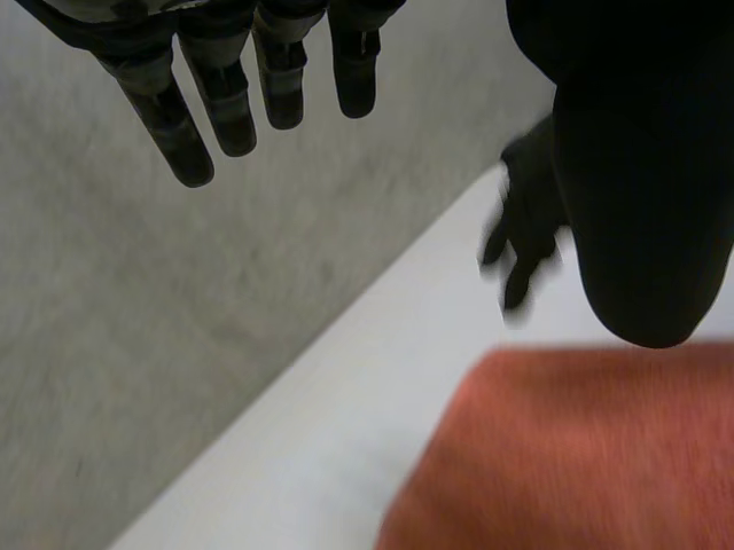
depth from camera for the point at [305, 220]
Tell me briefly.
It's about 72.5 cm away.

How far does the camera sit from the point at [231, 465]? Tell me briefly.
It's roughly 53.3 cm from the lens.

quick q: the point at [665, 397] farther from cam than the point at [312, 342]?
No

